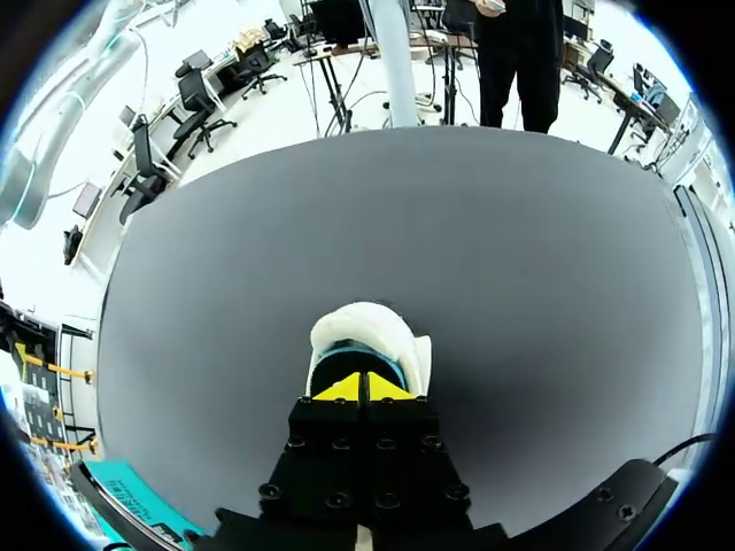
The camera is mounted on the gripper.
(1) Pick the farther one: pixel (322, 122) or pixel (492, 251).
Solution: Pixel (322, 122).
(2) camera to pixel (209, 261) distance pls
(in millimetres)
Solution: 315 millimeters.
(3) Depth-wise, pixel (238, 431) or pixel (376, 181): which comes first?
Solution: Pixel (238, 431).
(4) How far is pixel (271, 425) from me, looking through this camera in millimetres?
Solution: 215 millimeters.
